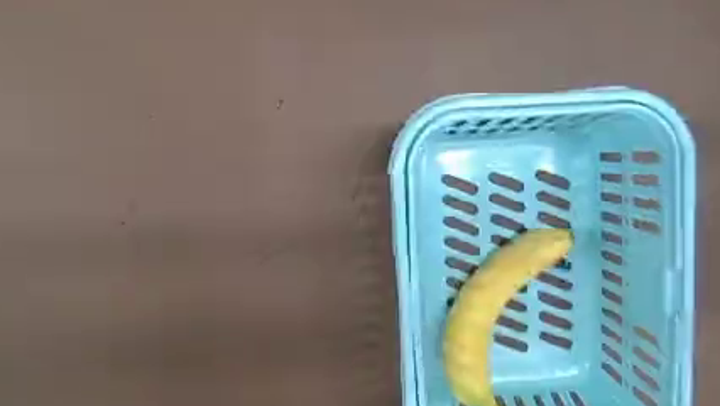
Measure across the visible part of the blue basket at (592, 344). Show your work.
Actual size ≈ 19.8 cm
Opposite edges: (398, 299), (692, 284)
Apparent size = √((692 - 398)² + (299 - 284)²) = 294 px
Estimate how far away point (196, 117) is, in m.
0.57
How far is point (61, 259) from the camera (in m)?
0.58
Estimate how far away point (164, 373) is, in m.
0.60
